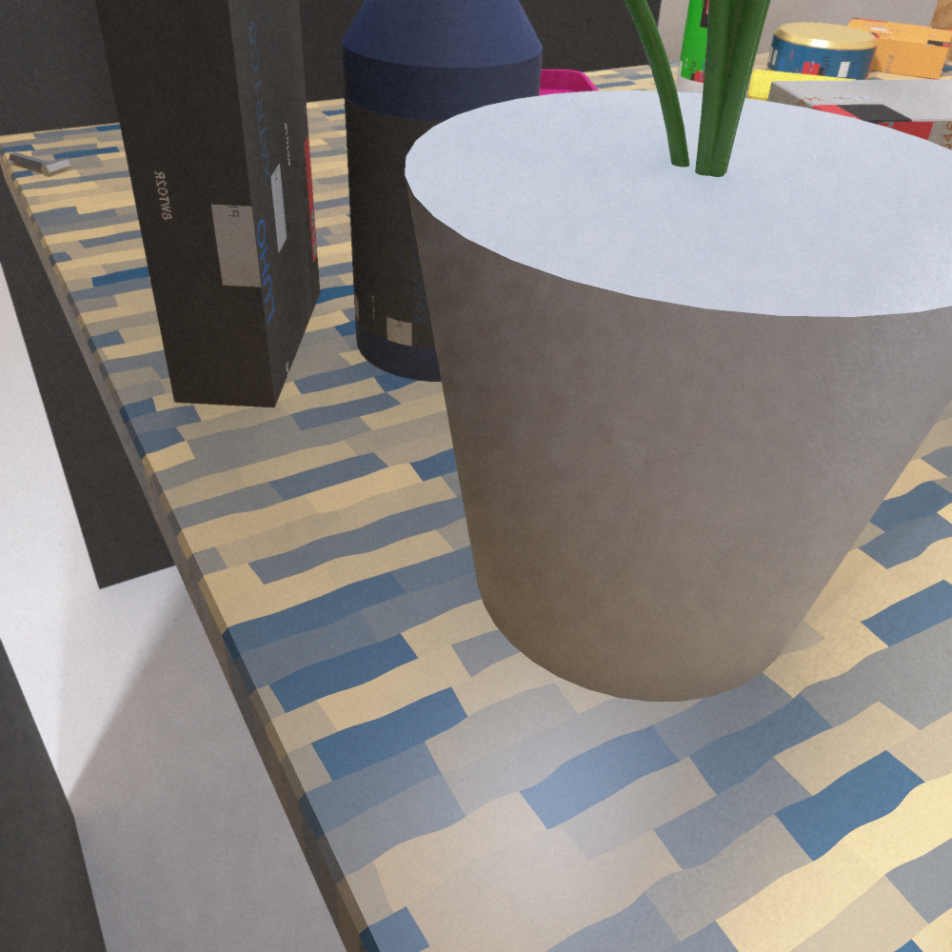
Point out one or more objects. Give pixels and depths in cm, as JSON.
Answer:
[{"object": "can", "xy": [823, 50], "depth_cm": 73.2}]

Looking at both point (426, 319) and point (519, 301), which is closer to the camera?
point (519, 301)

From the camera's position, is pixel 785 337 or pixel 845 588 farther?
pixel 845 588

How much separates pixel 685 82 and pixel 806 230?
592mm

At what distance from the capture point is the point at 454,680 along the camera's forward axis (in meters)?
0.237

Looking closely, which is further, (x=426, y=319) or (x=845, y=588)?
(x=426, y=319)

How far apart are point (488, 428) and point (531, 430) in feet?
0.048

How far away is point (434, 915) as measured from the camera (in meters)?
0.188

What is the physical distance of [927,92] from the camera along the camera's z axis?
485mm

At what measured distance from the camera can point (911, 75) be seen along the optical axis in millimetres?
792

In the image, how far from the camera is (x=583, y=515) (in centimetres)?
19.1

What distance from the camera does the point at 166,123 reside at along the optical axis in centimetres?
27.4

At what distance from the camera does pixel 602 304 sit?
0.152 metres

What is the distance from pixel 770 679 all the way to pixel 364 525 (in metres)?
0.129

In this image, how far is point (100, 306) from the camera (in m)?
0.396

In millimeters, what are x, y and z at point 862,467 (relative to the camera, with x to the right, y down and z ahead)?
(77, -2, 178)

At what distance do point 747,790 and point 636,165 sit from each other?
0.148 metres

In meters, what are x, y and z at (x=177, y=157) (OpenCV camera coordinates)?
(-0.093, -0.099, 0.281)
